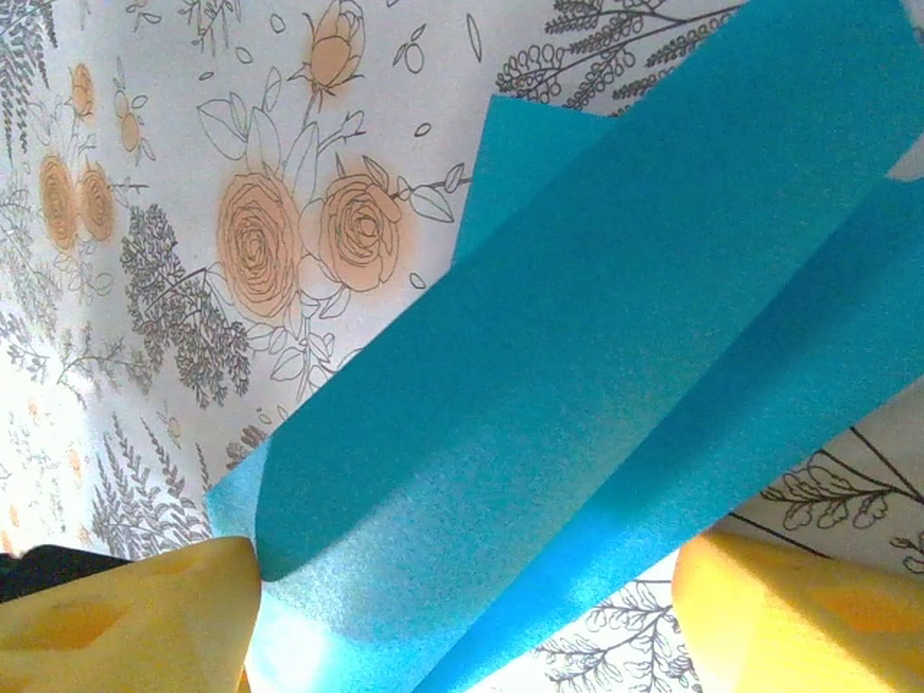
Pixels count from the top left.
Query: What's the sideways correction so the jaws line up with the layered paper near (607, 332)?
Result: Right: 17 millimetres
